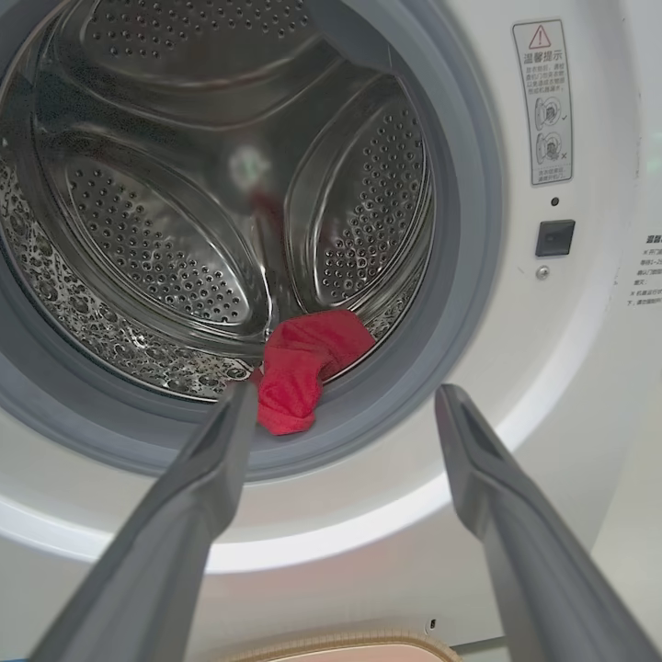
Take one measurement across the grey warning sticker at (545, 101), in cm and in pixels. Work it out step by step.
Actual size ≈ 2.1 cm
Edges: (526, 104), (571, 98)
Size in the image = sqrt((571 - 526)^2 + (104 - 98)^2) = 45 px
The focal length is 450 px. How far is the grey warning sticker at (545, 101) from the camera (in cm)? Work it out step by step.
Distance = focal length * actual size / size in the image = 450 * 2.1 / 45 = 21.0 cm
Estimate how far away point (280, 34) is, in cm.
46.3
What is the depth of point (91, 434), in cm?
26.3
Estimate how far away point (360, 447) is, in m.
0.295
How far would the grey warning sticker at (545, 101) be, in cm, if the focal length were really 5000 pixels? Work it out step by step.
Distance = focal length * actual size / size in the image = 5000 * 2.1 / 45 = 233.3 cm
